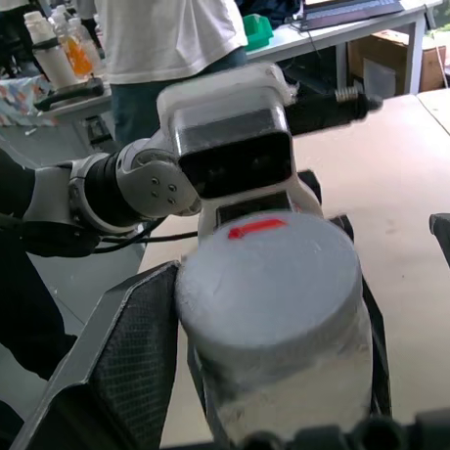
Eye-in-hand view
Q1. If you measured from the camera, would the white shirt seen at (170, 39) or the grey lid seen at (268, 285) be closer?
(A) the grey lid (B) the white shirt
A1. A

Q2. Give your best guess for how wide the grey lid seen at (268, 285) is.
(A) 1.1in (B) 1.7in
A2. B

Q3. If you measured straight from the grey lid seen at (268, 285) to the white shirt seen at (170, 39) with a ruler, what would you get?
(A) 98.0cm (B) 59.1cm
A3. A

